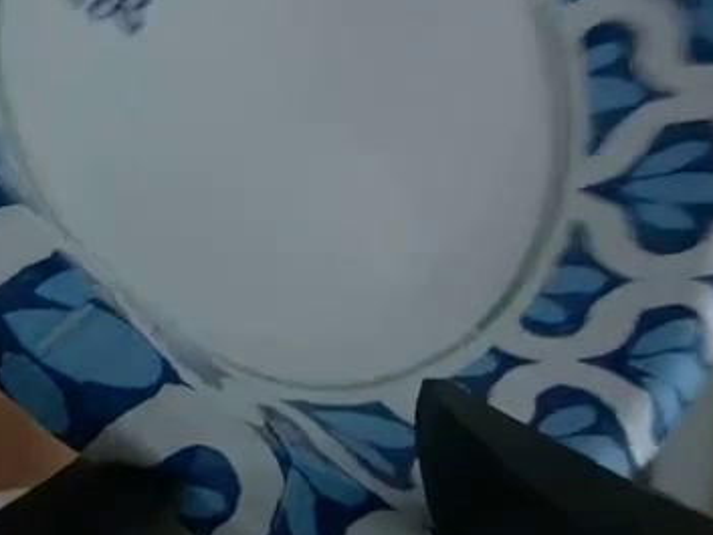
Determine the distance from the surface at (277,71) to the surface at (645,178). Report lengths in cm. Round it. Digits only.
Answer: 9
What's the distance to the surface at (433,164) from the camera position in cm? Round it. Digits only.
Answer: 17
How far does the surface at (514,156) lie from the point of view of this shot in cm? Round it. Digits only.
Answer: 17
